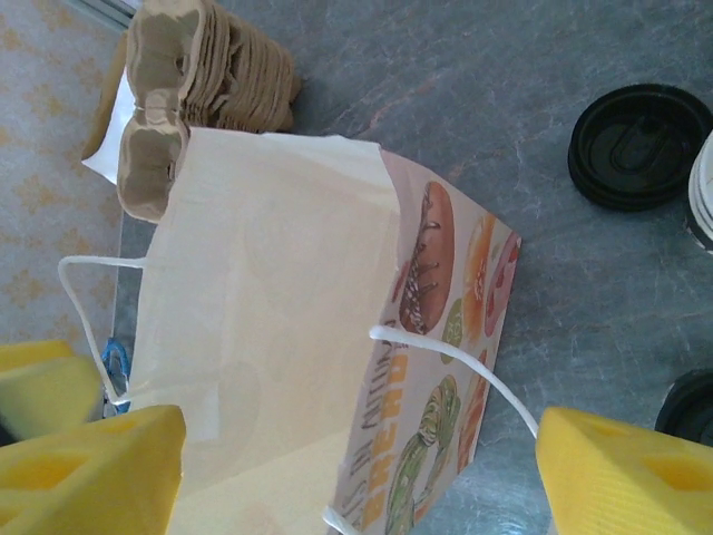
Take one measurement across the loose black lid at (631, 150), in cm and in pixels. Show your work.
Physical size ≈ 9.2 cm
Edge pixels: (605, 206), (663, 86)
Size in the image = sqrt((663 - 605)^2 + (206 - 86)^2) = 133 px
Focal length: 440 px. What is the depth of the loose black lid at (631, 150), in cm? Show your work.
Depth = focal length * physical size / size in the image = 440 * 9.2 / 133 = 30.4 cm
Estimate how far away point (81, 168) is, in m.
0.709
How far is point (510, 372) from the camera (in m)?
0.386
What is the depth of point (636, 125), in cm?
32.6
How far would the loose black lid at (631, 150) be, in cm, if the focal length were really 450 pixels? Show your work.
Depth = focal length * physical size / size in the image = 450 * 9.2 / 133 = 31.1 cm
